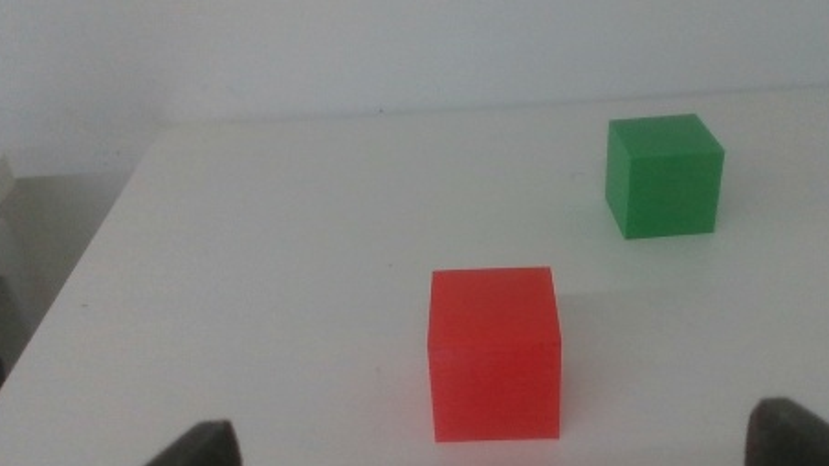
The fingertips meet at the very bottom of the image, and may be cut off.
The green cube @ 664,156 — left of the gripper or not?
No
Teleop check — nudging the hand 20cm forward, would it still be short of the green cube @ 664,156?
Yes
